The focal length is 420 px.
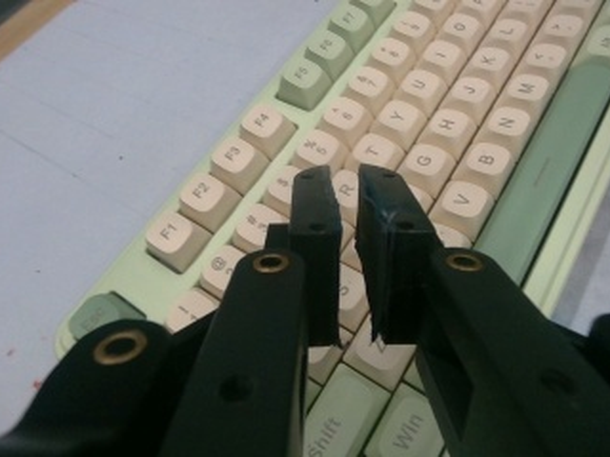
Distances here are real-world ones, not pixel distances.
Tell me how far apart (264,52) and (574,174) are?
0.603 ft

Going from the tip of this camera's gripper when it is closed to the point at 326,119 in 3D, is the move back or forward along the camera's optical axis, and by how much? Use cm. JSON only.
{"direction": "forward", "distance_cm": 5.5}

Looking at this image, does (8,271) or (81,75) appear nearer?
(8,271)

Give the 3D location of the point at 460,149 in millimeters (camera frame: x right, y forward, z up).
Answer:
(58, 152, 30)

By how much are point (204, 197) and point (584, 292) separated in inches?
5.53

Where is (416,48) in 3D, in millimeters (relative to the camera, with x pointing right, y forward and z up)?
(48, 176, 78)

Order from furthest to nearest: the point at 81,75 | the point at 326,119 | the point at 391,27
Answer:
the point at 81,75
the point at 391,27
the point at 326,119

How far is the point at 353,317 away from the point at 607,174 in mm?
104

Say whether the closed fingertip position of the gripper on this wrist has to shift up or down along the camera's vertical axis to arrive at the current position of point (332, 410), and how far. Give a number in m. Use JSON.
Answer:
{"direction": "down", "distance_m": 0.056}

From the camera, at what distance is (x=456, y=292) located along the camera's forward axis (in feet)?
0.20

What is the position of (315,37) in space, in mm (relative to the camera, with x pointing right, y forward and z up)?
(5, 182, 85)

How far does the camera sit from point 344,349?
126 mm

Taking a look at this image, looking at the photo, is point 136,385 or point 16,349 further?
point 16,349

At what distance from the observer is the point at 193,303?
137mm

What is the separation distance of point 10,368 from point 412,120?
199mm

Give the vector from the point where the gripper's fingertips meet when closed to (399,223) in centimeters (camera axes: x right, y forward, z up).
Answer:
(0.8, -3.0, -0.4)

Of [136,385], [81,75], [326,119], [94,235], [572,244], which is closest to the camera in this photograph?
[136,385]

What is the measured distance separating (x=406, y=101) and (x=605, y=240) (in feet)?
0.30

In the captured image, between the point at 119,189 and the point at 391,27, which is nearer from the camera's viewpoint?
the point at 391,27

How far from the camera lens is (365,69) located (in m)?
0.17

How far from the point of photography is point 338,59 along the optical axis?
0.18 m

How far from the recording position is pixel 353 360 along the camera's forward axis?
0.12 meters

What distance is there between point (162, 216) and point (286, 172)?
4.8 cm

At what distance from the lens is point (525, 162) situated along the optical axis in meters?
0.14

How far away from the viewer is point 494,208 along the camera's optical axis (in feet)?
0.46

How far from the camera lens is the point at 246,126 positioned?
16.5cm

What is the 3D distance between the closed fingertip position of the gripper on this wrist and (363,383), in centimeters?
5.0
